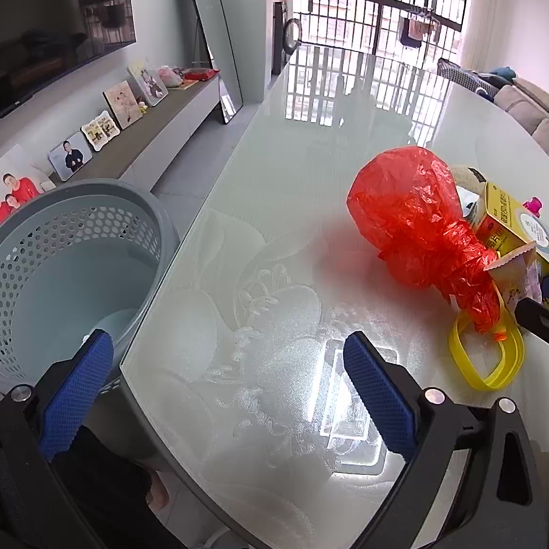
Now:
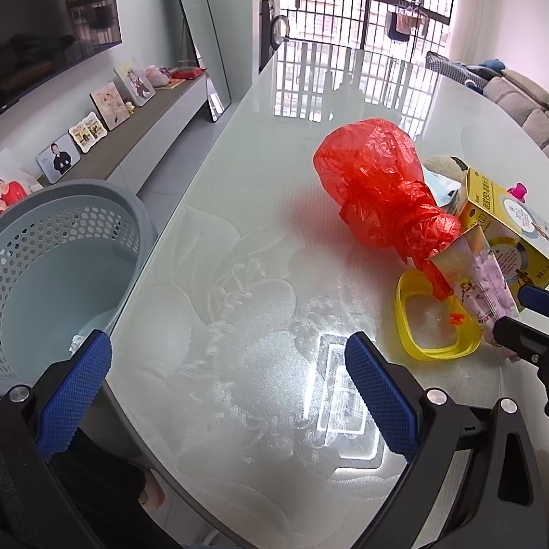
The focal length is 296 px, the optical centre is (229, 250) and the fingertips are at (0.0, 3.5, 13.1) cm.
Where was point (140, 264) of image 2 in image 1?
[164, 267]
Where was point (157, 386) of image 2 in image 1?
[181, 391]
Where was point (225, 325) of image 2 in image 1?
[252, 332]
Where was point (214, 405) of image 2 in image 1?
[240, 411]
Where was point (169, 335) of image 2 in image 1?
[193, 340]
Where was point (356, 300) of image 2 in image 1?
[379, 308]
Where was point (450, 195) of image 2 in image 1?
[468, 207]
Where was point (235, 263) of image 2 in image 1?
[260, 269]
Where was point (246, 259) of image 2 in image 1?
[271, 265]
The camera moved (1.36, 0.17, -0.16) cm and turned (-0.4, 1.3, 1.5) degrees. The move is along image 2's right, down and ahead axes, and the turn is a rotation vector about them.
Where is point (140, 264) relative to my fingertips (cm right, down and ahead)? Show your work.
Same point in image 1: (164, 267)
Lens distortion: too large to triangulate
Depth ≈ 23.6 cm
Right of the camera ≈ -7.3 cm
Down from the camera ≈ 1.1 cm
Offset = (right, down, depth) − fingertips = (-7.3, 1.1, 23.6) − (0.0, 3.5, 13.1) = (-7.3, -2.4, 10.5) cm
Is that point where the fingertips would close? no
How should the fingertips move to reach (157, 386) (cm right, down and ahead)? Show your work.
Same point in image 1: (181, 391)
Lens distortion: too large to triangulate
Depth ≈ 15.9 cm
Right of the camera ≈ -4.2 cm
Down from the camera ≈ 8.0 cm
Offset = (right, down, depth) − fingertips = (-4.2, 8.0, 15.9) − (0.0, 3.5, 13.1) = (-4.2, 4.5, 2.8) cm
Is that point where the fingertips would close? no
